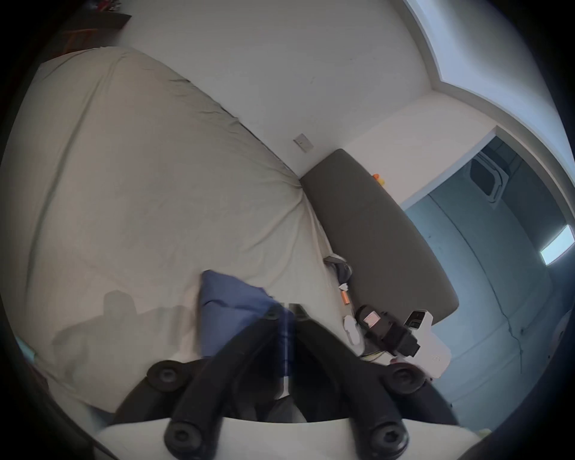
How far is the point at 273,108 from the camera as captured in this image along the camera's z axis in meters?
1.086

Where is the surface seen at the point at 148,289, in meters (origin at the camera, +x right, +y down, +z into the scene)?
(-0.207, 0.087, 0.189)

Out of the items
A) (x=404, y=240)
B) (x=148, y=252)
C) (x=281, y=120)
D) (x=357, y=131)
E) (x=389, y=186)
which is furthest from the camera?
(x=357, y=131)

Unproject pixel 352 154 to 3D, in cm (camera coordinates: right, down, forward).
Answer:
(57.3, -67.3, 133.3)

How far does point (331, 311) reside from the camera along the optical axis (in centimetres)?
60.1

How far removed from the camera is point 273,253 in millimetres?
526

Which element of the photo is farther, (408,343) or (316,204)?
(316,204)

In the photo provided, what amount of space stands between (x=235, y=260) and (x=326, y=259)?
54.6 centimetres

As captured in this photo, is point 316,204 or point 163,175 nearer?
point 163,175

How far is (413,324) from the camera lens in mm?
215

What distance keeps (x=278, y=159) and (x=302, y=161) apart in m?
0.256

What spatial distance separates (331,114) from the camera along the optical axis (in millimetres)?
1176

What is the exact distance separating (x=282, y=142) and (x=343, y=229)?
0.882 meters

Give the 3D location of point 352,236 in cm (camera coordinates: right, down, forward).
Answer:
(38.4, 3.2, 96.3)

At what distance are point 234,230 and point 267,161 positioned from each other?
76.0cm

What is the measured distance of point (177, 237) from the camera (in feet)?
0.936

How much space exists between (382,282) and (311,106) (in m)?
1.327

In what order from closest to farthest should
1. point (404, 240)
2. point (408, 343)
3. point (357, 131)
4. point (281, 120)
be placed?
point (408, 343) < point (404, 240) < point (281, 120) < point (357, 131)

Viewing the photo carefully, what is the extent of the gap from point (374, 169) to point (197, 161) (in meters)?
1.176

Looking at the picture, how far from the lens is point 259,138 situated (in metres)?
1.250

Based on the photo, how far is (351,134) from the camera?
133.5cm

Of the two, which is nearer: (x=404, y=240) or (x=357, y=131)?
(x=404, y=240)

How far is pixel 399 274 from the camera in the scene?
2.265ft
